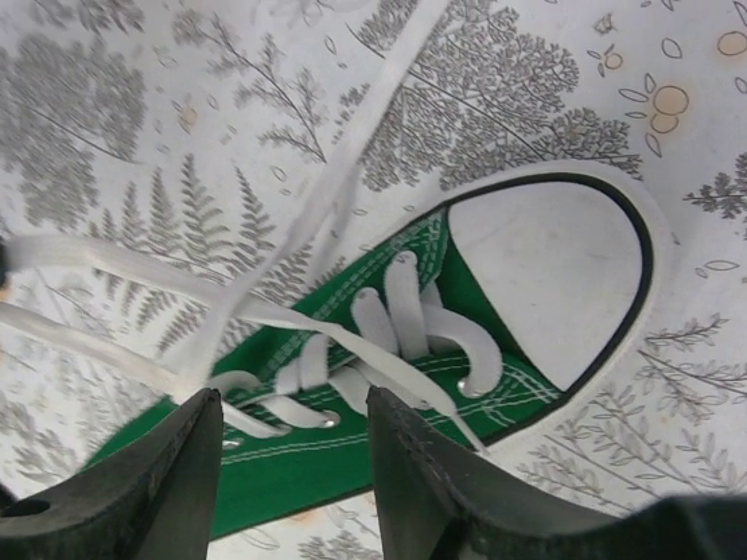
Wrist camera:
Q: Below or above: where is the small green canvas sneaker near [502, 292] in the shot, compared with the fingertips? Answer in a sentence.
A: The small green canvas sneaker near [502, 292] appears above the fingertips in the shot.
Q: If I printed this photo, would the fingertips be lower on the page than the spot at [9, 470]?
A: No.
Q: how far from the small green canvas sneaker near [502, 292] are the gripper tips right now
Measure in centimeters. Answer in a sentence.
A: From the fingertips, the distance to the small green canvas sneaker near [502, 292] comes to 8.3 cm.
